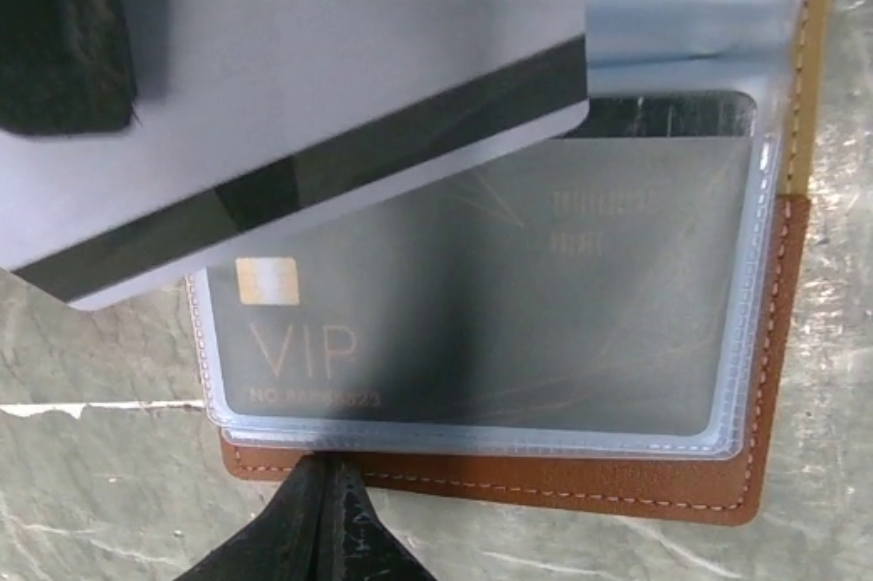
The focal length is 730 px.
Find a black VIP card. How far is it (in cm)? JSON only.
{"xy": [502, 301], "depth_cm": 11.8}
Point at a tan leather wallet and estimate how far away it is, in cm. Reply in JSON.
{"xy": [705, 492], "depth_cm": 12.7}
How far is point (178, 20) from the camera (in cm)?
7.2
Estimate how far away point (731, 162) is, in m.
0.10
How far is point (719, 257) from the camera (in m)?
0.11
